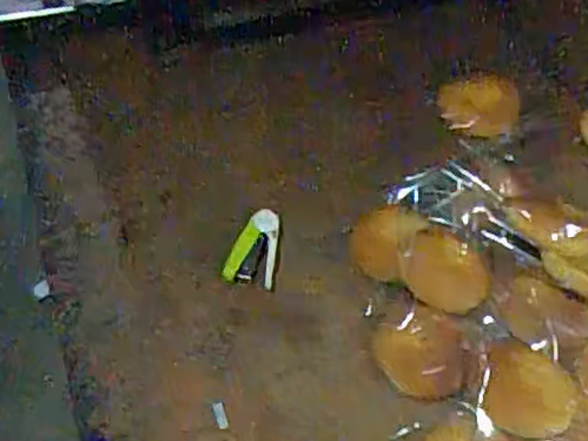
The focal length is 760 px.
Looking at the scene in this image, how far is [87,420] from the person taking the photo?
670 mm

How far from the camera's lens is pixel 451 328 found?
75.6 centimetres

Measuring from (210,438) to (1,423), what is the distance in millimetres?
185

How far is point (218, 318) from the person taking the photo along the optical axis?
760 millimetres

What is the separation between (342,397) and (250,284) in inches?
5.80

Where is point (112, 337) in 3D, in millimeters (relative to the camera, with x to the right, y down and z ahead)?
(-173, 112, 718)

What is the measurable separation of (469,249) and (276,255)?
0.202 metres

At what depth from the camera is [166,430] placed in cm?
69.2

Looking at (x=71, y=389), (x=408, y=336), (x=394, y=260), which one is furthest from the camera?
(x=394, y=260)

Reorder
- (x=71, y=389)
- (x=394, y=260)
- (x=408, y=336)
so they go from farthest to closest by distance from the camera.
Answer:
(x=394, y=260) > (x=408, y=336) > (x=71, y=389)

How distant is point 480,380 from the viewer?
728 millimetres

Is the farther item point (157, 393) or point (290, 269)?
point (290, 269)

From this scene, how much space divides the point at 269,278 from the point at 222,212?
0.307 ft

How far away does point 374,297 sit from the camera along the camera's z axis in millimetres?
787

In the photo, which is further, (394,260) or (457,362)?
(394,260)

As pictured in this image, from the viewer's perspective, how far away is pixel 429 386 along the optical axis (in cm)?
73.5

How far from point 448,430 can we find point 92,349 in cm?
33.9

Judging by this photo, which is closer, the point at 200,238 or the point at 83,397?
the point at 83,397

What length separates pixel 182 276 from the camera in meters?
0.774

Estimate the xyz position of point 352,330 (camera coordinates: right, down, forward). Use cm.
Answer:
(5.9, 11.1, 76.6)

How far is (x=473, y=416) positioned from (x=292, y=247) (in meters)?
0.257

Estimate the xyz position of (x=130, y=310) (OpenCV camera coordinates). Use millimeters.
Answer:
(-160, 88, 738)

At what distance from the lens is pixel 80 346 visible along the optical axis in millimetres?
692
